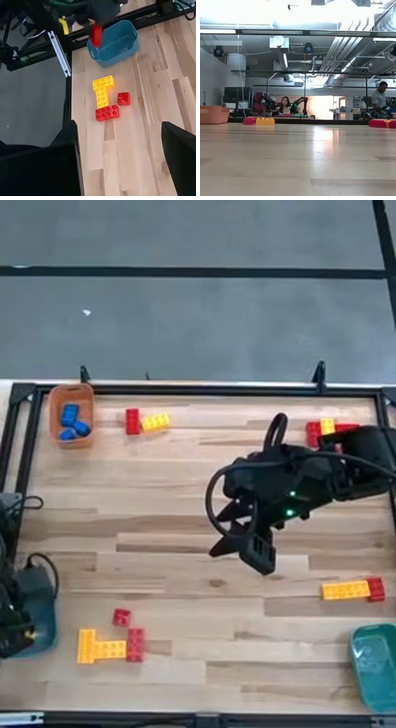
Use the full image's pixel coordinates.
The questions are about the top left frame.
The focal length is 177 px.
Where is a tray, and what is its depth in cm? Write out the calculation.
Location: (112, 40)
Edge pixels: (105, 28), (123, 60)
Apparent size = √((123 - 105)² + (60 - 28)²) = 37 px
True size ≈ 11.7 cm
Distance = focal length × true size / apparent size = 177 × 11.7 / 37 = 56.0 cm
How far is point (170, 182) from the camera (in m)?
0.398
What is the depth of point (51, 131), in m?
1.564
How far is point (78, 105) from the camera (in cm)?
55.4
